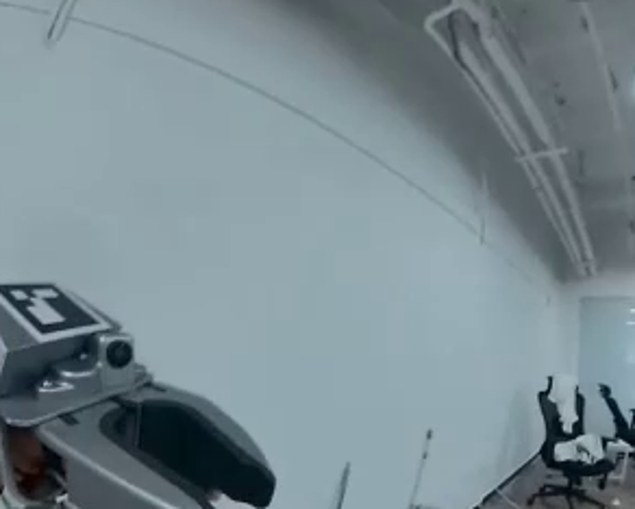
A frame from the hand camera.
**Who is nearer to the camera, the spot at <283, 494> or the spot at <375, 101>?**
the spot at <283, 494>

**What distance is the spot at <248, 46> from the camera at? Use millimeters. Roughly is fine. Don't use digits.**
one thousand one hundred sixty-eight millimetres

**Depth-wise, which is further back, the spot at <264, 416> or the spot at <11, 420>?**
the spot at <264, 416>

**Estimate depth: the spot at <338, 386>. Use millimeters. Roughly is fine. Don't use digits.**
one thousand one hundred twenty-six millimetres

